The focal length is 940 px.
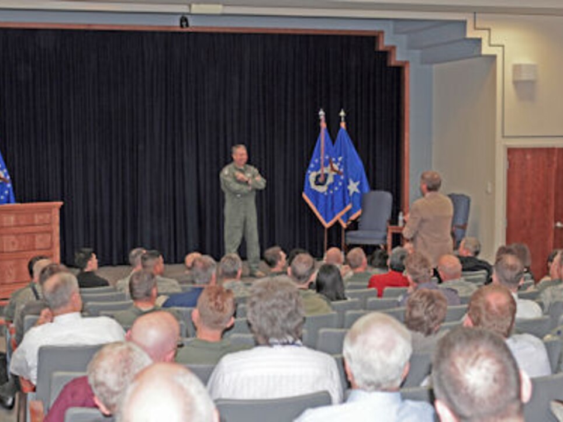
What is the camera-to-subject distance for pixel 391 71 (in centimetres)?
1287

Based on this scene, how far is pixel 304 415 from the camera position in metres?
2.82

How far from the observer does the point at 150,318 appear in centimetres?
354

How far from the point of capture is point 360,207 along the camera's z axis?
488 inches

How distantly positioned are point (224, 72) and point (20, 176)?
2.98 meters

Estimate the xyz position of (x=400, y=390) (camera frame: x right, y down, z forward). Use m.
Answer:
(0.40, 0.61, 3.22)

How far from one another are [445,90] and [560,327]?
806cm

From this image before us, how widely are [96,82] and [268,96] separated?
227 centimetres

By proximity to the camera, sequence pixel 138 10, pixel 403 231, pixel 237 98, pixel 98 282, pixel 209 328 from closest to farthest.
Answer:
pixel 209 328
pixel 98 282
pixel 403 231
pixel 138 10
pixel 237 98

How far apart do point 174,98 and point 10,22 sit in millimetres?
2305

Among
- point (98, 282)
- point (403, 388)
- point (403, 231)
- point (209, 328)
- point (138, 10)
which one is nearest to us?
point (403, 388)

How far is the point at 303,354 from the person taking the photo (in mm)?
3523

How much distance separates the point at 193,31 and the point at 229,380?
9.22 m

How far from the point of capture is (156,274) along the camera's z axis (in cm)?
723

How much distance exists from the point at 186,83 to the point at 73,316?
325 inches

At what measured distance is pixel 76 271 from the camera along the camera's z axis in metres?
8.95

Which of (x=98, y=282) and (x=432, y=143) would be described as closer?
(x=98, y=282)

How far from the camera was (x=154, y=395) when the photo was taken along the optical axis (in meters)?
1.83

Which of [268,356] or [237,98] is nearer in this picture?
[268,356]

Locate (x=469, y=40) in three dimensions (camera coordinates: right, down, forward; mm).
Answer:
(2228, -2024, 11198)

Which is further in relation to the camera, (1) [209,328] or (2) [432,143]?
(2) [432,143]

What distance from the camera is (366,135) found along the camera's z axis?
12.9 metres

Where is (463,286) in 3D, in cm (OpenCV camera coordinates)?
(121, 50, 628)
